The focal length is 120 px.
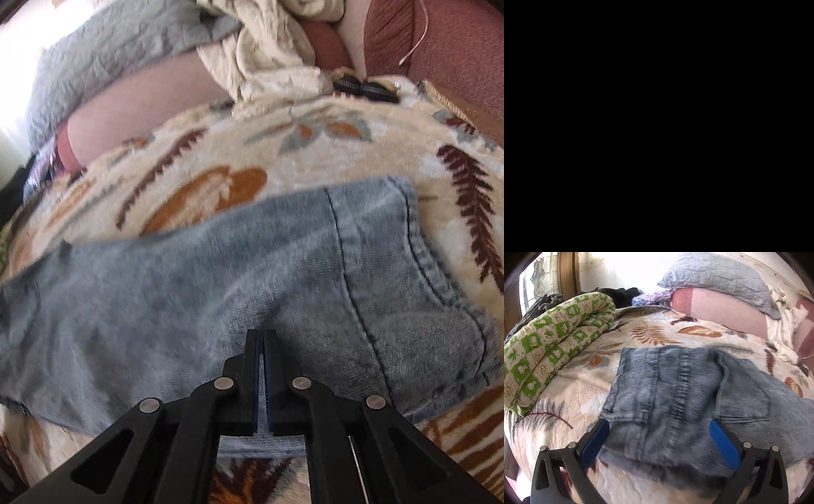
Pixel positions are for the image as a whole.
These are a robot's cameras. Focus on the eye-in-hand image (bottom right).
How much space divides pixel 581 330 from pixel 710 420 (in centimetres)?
36.7

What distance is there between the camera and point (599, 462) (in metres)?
0.098

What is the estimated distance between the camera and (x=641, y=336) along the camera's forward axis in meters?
0.316

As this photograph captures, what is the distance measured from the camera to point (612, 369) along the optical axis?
0.680ft

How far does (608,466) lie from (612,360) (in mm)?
200

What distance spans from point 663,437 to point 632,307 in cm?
50.2

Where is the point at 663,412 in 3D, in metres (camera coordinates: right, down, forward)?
(0.004, 0.025, 0.111)

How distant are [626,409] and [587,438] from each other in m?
0.053

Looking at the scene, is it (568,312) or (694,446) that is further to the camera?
(568,312)

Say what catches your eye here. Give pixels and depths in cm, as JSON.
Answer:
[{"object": "leaf-print blanket", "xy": [568, 387], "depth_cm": 16.6}]

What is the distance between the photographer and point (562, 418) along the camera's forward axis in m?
0.128

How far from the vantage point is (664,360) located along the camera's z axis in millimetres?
146

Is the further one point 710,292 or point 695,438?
point 710,292

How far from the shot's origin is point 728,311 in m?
0.404

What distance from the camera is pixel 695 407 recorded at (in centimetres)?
11.3

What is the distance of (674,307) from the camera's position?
489 millimetres

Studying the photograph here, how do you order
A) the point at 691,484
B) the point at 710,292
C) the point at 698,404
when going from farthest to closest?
the point at 710,292
the point at 698,404
the point at 691,484

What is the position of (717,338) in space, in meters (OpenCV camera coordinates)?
(0.193, -0.155, 0.335)
